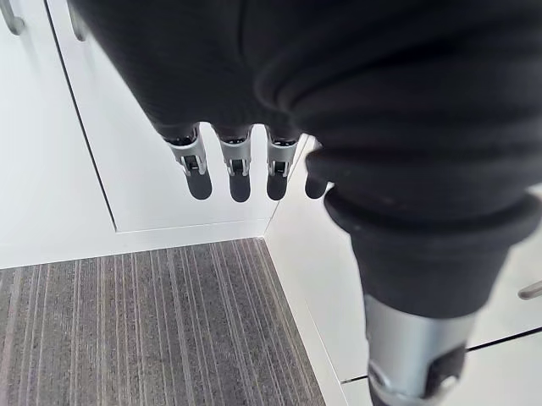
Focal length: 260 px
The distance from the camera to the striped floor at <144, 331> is 57.8 centimetres.
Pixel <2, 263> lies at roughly 58.0 centimetres from the camera.
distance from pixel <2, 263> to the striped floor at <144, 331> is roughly 36.4 centimetres
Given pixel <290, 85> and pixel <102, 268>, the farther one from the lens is pixel <102, 268>.
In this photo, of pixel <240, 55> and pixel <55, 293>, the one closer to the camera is pixel <240, 55>.
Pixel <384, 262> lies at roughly 6.7 centimetres from the camera.
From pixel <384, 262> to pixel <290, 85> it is 5.1 centimetres.
